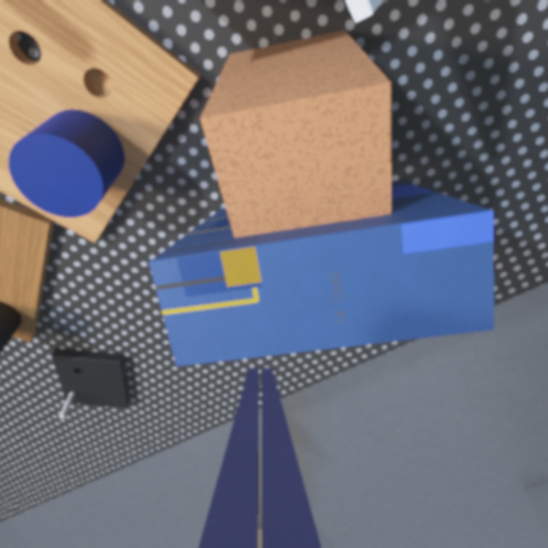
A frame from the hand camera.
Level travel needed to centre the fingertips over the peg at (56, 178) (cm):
12.1
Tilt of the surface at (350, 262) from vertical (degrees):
68
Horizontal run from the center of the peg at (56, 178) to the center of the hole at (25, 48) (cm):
6.1
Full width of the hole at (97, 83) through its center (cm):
1.7
